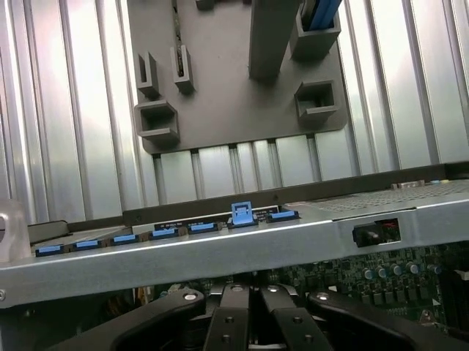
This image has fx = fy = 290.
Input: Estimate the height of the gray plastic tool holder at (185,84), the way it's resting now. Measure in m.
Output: ~0.032 meters
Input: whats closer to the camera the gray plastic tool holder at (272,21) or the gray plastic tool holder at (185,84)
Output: The gray plastic tool holder at (272,21)
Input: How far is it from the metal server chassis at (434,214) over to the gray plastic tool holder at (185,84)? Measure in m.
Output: ~0.231 meters
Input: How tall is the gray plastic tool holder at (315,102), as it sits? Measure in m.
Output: ~0.044 meters
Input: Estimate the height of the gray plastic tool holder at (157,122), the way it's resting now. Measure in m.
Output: ~0.044 meters
